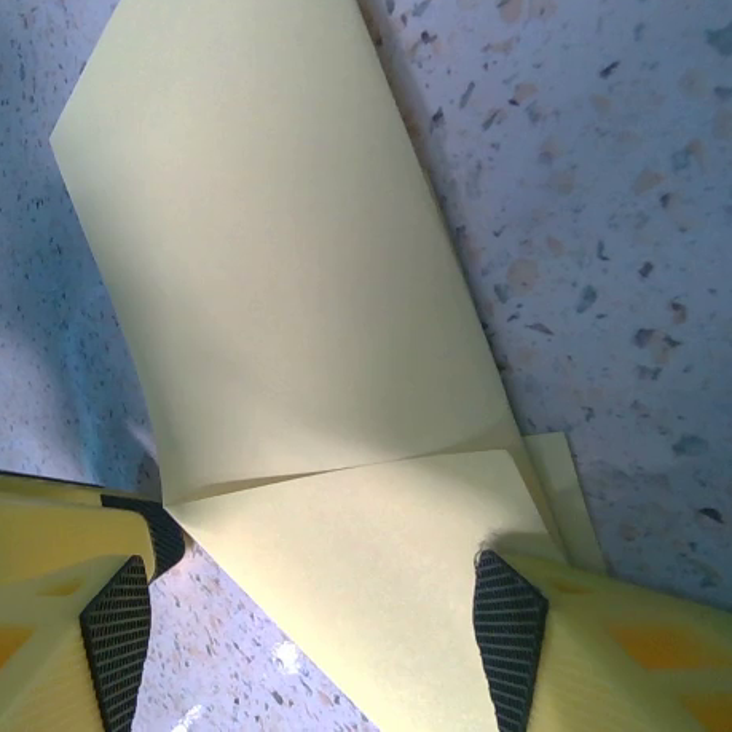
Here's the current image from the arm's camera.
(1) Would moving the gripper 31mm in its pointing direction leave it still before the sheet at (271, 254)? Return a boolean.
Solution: True
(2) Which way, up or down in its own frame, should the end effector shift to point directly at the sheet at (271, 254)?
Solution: Up
